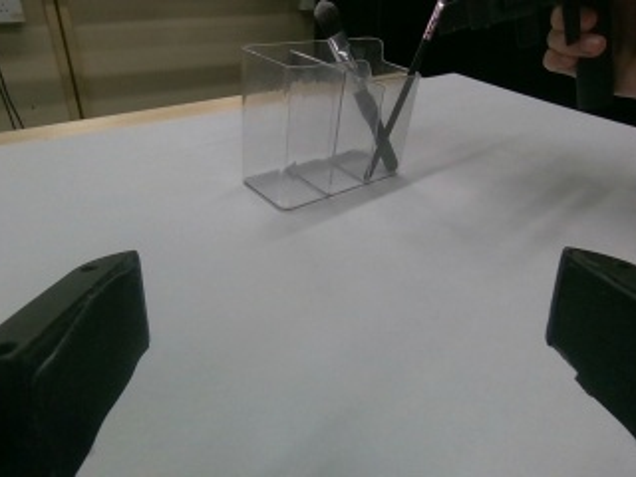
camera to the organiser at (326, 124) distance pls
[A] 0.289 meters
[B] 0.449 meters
A
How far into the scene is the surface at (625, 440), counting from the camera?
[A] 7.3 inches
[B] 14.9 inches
A
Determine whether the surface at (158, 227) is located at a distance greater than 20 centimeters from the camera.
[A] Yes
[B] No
A
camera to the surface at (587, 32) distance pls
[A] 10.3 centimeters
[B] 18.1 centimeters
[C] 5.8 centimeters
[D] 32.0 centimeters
D
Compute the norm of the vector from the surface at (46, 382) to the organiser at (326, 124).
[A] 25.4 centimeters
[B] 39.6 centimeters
A
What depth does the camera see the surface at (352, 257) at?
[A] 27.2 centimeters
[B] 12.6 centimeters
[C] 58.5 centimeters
A
